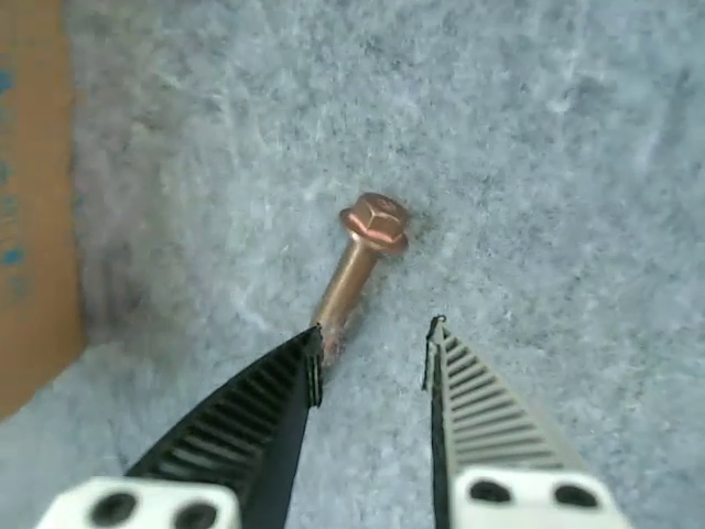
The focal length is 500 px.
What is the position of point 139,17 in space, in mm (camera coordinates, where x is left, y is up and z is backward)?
(59, 69, -138)

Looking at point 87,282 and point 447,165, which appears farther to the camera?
point 87,282

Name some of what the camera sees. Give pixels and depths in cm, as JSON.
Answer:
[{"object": "copper bolt", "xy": [359, 260], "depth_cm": 14.5}]

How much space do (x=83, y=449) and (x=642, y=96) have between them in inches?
8.64

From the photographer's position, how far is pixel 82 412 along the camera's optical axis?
18.4 cm

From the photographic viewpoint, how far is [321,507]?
186 millimetres

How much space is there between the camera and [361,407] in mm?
169

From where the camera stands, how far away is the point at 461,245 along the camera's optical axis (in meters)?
0.147

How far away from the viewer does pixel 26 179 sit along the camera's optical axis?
129mm

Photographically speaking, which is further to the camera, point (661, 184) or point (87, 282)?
point (87, 282)

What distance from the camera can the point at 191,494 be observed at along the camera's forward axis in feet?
0.242

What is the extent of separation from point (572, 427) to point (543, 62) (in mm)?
112

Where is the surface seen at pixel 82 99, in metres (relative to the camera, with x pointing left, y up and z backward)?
(0.079, 0.049, -0.146)

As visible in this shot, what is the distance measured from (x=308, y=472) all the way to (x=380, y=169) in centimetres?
11.2

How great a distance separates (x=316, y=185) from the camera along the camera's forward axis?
14.6cm

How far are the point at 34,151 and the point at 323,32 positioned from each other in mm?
82

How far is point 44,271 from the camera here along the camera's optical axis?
141 millimetres

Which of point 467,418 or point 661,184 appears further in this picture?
point 661,184
